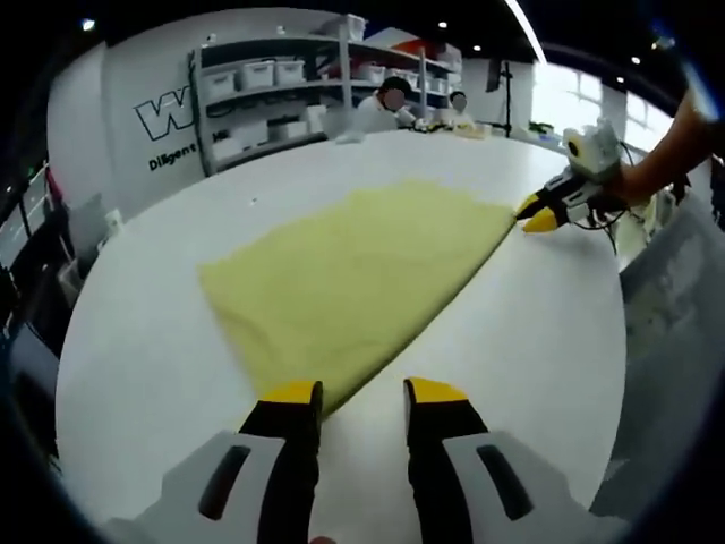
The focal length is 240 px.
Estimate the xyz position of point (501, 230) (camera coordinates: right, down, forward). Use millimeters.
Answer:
(171, -52, 271)

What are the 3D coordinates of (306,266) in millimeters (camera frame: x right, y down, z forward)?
(-59, -4, 229)

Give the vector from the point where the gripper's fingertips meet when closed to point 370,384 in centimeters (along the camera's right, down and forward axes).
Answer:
(0.5, 1.9, 1.1)

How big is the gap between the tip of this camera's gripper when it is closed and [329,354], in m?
0.04

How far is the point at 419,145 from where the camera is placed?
2.658ft

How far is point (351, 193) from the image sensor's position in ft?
1.26

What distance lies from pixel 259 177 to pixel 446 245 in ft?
1.85

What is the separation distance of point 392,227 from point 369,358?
0.18m

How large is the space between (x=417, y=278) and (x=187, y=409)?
0.715ft

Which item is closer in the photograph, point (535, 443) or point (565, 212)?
point (535, 443)

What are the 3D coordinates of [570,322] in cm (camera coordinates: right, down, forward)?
(17.6, 4.4, 15.0)

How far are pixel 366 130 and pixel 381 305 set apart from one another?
1473 mm

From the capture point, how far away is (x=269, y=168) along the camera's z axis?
0.68 m

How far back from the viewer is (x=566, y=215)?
0.715 ft

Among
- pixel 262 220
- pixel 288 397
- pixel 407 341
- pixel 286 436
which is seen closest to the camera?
pixel 286 436

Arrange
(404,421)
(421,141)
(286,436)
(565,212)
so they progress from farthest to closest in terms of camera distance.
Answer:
(421,141) > (565,212) > (404,421) > (286,436)

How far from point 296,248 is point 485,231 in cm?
22.6

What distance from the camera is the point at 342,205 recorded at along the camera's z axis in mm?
343

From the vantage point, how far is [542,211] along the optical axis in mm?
243

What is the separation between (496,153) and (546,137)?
9.790ft

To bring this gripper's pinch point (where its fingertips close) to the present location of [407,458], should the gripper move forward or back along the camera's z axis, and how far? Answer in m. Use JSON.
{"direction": "back", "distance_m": 0.027}

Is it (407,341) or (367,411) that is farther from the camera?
(407,341)

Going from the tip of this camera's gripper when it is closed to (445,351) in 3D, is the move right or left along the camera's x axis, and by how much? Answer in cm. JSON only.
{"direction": "right", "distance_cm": 5.5}

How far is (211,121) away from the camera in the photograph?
1710 mm

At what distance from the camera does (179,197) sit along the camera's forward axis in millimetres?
601

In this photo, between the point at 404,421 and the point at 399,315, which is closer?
the point at 404,421

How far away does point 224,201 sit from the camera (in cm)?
45.5
